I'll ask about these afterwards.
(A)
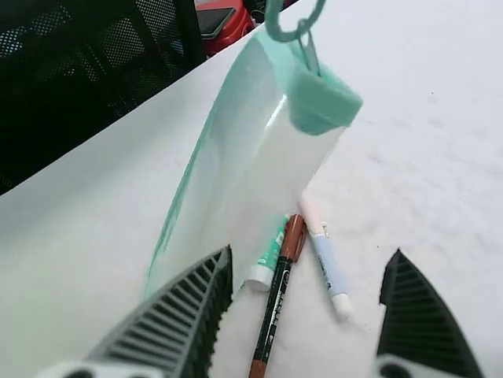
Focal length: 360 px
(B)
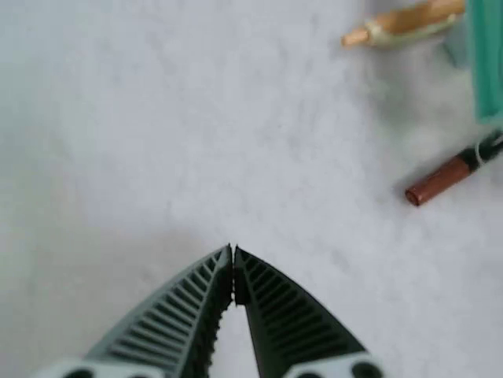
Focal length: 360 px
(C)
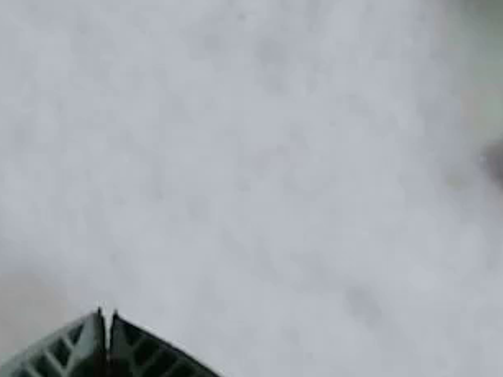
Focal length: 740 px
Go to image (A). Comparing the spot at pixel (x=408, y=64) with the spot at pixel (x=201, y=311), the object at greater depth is the spot at pixel (x=408, y=64).
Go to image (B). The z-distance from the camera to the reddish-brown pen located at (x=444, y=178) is 20.4 cm.
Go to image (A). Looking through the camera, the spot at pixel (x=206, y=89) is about 38.3 cm away.
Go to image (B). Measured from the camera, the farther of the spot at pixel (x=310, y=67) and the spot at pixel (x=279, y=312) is the spot at pixel (x=310, y=67).
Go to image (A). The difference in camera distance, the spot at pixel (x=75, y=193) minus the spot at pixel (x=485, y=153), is 7.6 cm.
